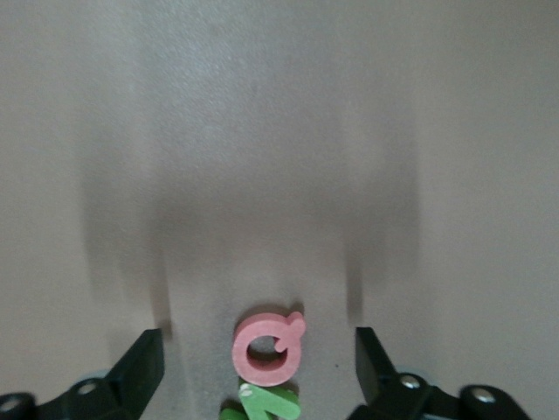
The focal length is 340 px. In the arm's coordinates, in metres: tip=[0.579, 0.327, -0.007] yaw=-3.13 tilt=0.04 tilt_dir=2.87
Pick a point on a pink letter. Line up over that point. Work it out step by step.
Pink letter: pixel (266, 349)
Where the gripper would land: (259, 334)
Error right in the image ≈ 0.003 m
Error up in the image ≈ -0.007 m
Image right, in the arm's axes = (cos(yaw), sin(yaw)) = (cos(-3.13), sin(-3.13)) = (-1.000, -0.012)
Image up, in the arm's axes = (-sin(yaw), cos(yaw)) = (0.012, -1.000)
Move = error right × image right + error up × image up = 0.003 × (-1.000, -0.012) + (-0.007) × (0.012, -1.000) = (-0.003, 0.007) m
New position = tip + move = (0.579, 0.327) + (-0.003, 0.007) = (0.576, 0.334) m
Length of the move = √((-0.003)² + 0.007²) = 0.008 m
Lined up before the move (within 0.02 m)? 0.008 < 0.02, so yes
